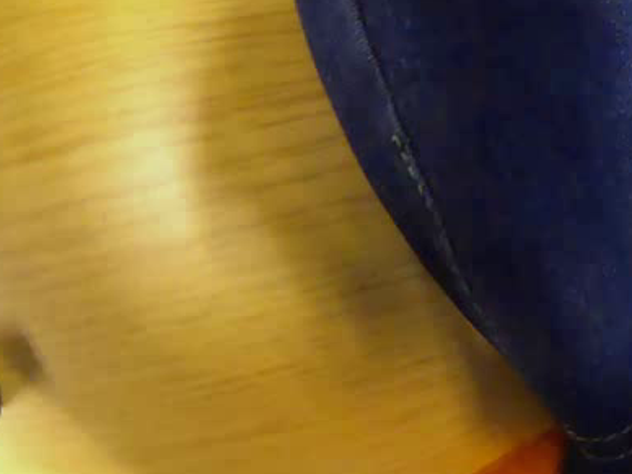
Operator: How far from the camera would you say the surface at (210,359) is in centimetres? Roughly is fine.
Robot: Around 10 centimeters
Operator: Where along the depth axis is the surface at (482,406), counting from the camera in centimetres? Roughly is fine.
Robot: Around 11 centimeters
Operator: Quick one: depth of the surface at (473,297) in centimetres? Roughly is fine.
Robot: Around 10 centimeters
